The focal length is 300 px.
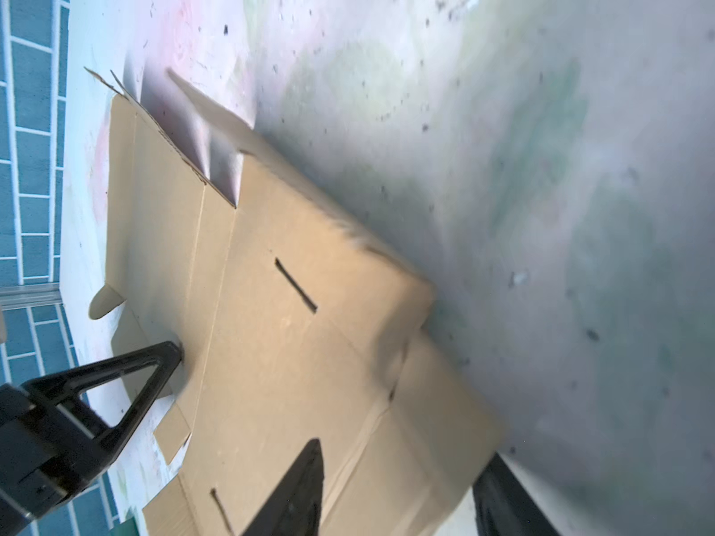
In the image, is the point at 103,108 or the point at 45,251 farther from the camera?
the point at 45,251

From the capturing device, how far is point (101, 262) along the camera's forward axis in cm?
44.6

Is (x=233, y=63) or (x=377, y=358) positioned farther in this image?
(x=233, y=63)

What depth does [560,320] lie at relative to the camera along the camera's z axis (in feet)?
0.259

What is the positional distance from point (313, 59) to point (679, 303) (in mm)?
153

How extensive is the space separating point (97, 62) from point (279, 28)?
33.1 cm

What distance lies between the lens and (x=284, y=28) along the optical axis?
5.91 inches

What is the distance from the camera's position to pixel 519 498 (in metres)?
0.063

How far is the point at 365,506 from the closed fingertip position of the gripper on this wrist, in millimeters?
54

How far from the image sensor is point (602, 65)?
0.229ft

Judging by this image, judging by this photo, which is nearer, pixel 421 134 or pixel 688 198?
pixel 688 198

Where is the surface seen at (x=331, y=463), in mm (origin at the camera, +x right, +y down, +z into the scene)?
(-11, 85, 139)

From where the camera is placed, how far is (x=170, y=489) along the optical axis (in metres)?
0.284

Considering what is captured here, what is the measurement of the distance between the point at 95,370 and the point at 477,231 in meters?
0.265

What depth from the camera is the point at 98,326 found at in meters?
0.506

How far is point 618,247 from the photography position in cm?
6.9

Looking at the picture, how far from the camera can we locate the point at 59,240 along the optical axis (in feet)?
2.259

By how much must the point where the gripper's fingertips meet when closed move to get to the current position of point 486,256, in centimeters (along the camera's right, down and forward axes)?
(3.1, -5.7, 0.1)

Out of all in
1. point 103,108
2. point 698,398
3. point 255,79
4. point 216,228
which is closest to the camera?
point 698,398

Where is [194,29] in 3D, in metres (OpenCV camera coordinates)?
(-0.101, -0.140, 0.211)

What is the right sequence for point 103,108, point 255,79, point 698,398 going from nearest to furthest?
point 698,398 → point 255,79 → point 103,108

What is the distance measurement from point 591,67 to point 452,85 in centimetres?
3.9

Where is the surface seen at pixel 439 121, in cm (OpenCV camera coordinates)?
(2.8, -4.6, 10.1)

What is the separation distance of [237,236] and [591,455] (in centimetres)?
17.9

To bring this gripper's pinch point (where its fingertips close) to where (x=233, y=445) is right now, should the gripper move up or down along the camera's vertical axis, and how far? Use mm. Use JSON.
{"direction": "down", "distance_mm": 58}

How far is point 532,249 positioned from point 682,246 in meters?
0.032

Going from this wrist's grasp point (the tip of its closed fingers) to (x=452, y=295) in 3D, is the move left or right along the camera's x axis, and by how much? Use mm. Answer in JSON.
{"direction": "right", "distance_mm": 23}
